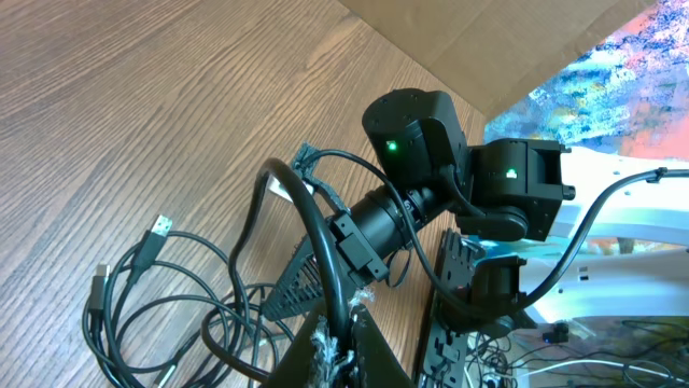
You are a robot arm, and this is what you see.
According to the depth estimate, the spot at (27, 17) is 449 mm from the camera.
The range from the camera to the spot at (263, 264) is 458 mm.
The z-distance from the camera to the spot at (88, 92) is 446 mm.
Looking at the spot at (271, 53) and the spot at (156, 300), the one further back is the spot at (271, 53).
